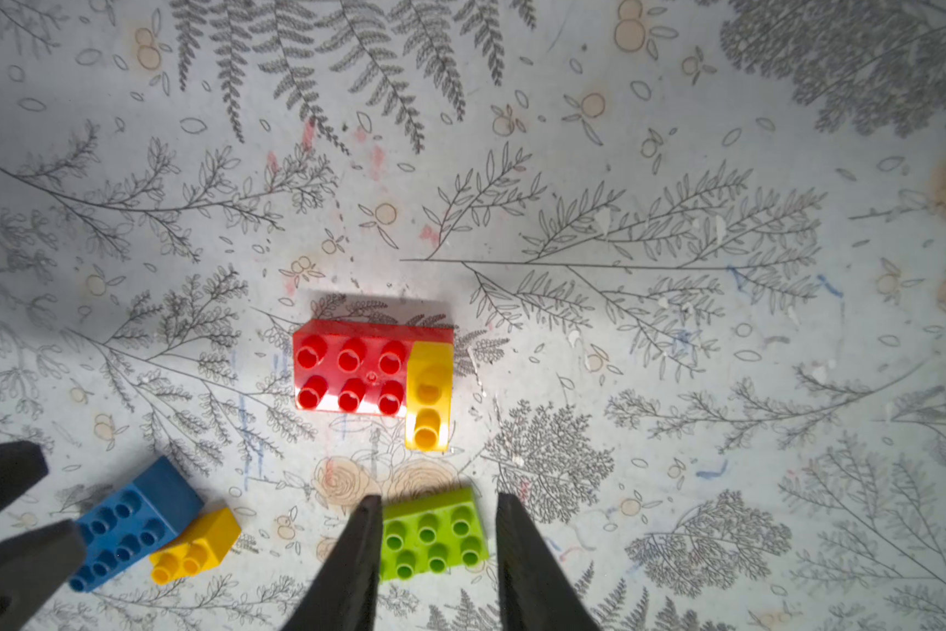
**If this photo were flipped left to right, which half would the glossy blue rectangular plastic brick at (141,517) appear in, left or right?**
right

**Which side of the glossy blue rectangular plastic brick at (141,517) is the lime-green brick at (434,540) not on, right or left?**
left

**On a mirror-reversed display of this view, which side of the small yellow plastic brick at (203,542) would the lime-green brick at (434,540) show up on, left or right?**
left

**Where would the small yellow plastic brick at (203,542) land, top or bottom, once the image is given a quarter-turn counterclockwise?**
bottom

